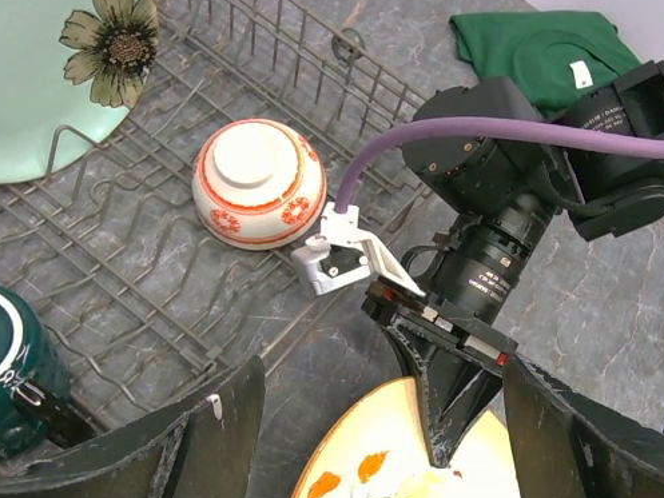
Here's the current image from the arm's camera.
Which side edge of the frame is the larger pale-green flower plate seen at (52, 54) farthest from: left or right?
right
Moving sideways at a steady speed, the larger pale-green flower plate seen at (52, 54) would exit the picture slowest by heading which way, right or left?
right
